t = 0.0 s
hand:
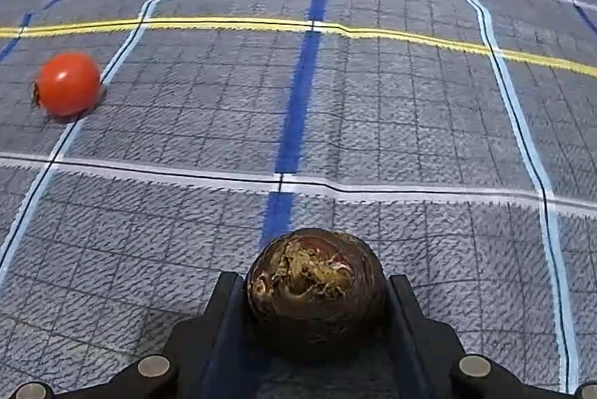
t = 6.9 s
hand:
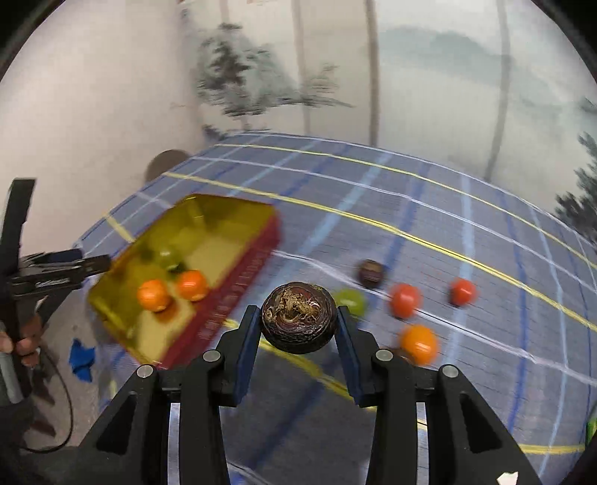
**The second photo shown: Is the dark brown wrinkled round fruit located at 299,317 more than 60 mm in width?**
no

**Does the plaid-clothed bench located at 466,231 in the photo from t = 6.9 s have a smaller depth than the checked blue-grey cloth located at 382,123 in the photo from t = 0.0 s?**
no

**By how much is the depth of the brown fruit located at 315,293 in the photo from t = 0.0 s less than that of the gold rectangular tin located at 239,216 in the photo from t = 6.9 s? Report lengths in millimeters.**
228 mm

